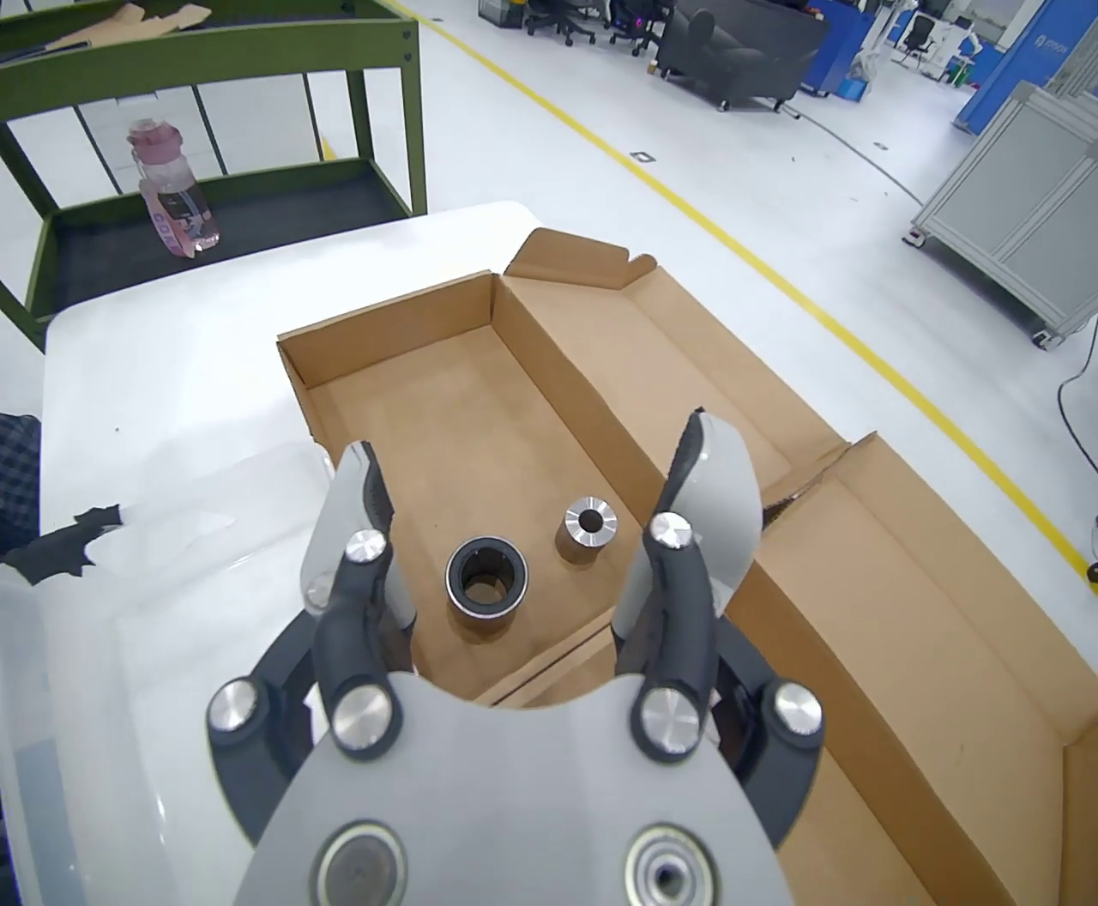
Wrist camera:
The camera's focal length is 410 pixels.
Viewed from the camera, which direction does the smaller silver cylinder at column 588, row 527 move if it trades places with the bottle at column 181, row 215: left or right?
Answer:
Left
After mirroring the image horizontally, which of the two has the smaller x coordinate, the bottle at column 181, row 215 or the smaller silver cylinder at column 588, row 527?
Answer:
The smaller silver cylinder
If the photo were flipped upside down, which of the smaller silver cylinder at column 588, row 527 or the bottle at column 181, row 215 would end up nearer the top edge?
Answer:
The smaller silver cylinder
